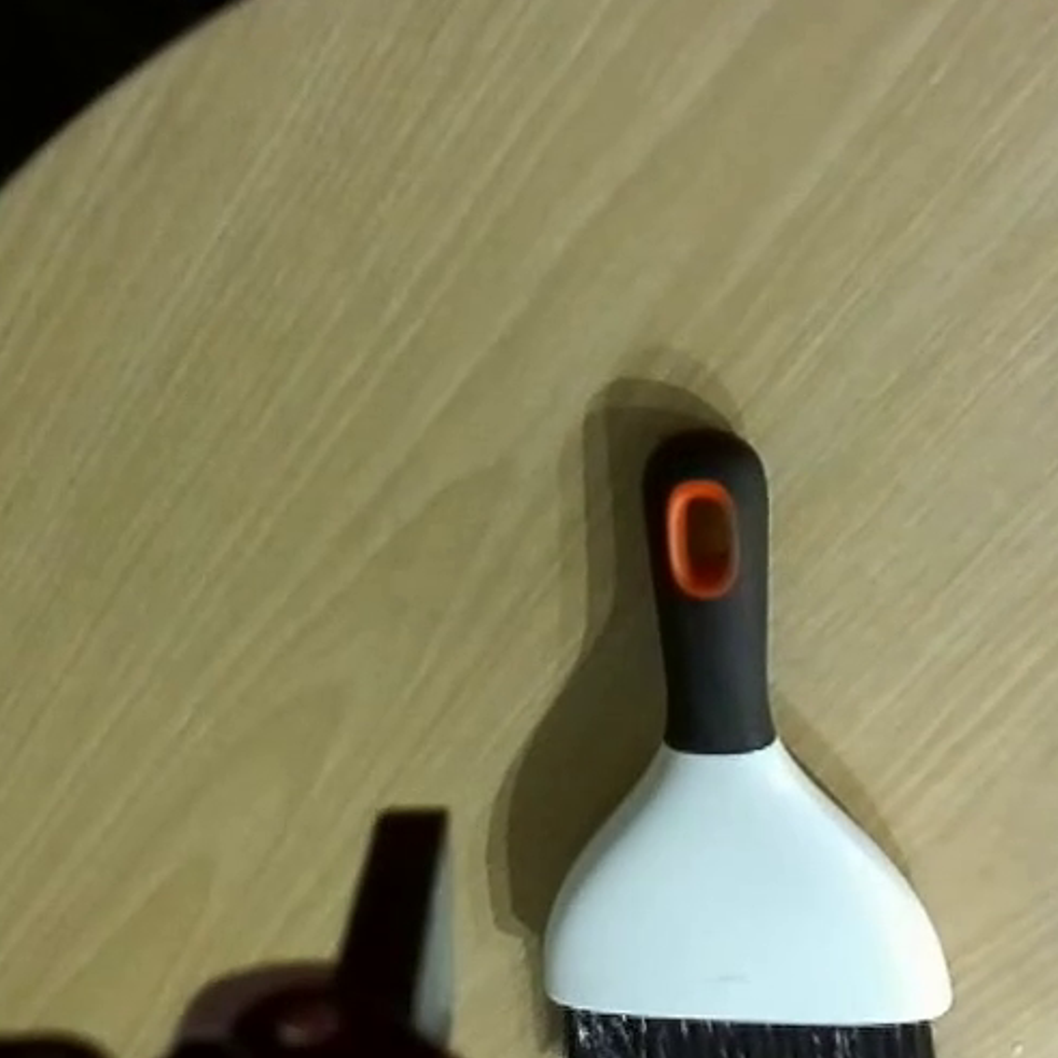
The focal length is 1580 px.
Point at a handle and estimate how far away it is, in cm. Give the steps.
Position in the image: (710, 507)
Opposite edges: (654, 593), (768, 590)
Apparent span = √((768 − 654)² + (593 − 590)²) = 114 px
Real span ≈ 3.4 cm
Depth = focal length × real span ÷ apparent span = 1580 × 3.4 ÷ 114 = 47.1 cm
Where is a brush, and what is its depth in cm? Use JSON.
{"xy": [748, 985], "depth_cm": 56.5}
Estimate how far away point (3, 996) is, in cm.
68.4
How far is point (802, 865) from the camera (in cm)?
52.2
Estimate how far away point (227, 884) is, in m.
0.622
